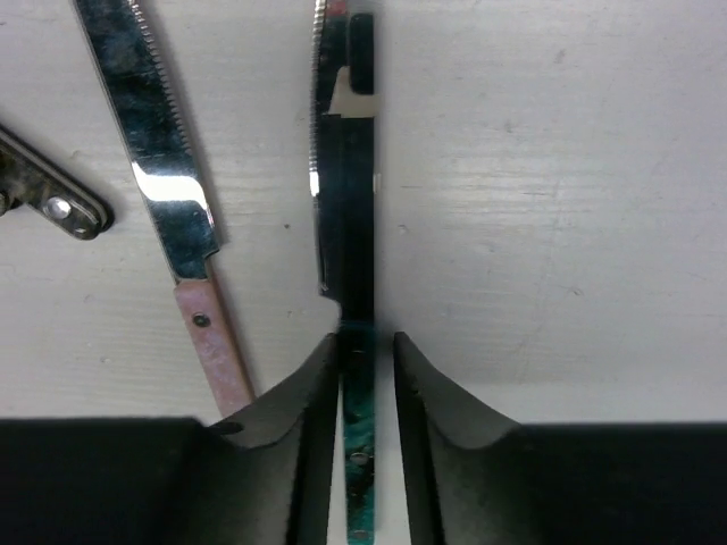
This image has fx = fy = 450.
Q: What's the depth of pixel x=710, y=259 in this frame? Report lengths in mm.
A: 133 millimeters
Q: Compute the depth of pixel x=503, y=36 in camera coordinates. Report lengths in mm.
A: 108 millimeters
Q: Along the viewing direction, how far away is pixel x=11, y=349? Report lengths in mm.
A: 155 millimeters
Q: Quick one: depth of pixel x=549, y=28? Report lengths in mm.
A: 107 millimeters
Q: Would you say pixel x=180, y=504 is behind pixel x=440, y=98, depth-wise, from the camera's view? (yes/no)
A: no
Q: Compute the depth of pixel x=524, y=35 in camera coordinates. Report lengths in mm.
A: 107 millimeters
